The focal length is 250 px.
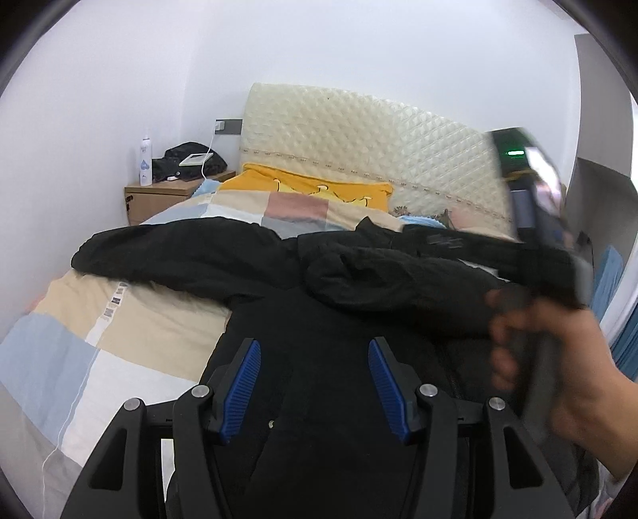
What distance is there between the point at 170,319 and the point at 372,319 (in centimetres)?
28.8

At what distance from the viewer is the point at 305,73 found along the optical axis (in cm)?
83.6

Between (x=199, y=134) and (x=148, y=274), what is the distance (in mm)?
1129

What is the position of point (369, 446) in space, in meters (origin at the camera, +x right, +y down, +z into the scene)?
(0.047, 0.145, 0.173)

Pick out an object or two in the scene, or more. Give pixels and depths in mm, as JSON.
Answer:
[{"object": "jacket", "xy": [319, 280], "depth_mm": 354}, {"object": "patchwork quilt", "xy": [132, 319], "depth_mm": 285}]

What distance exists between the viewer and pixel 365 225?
582 mm

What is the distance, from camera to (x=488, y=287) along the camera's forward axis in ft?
1.01

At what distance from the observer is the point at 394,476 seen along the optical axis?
0.481 ft

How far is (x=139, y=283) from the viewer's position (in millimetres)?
353

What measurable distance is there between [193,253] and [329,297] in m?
0.24

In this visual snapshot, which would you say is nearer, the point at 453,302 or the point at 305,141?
the point at 453,302

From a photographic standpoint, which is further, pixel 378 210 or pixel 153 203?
pixel 153 203

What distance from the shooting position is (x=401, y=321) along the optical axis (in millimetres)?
315

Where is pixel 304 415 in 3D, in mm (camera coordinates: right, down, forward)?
(-10, 124, 199)

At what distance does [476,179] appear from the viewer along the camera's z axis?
87.2 cm

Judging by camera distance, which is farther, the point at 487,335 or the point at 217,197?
the point at 217,197

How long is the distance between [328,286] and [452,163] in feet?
3.08

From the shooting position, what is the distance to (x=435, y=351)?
0.982 feet
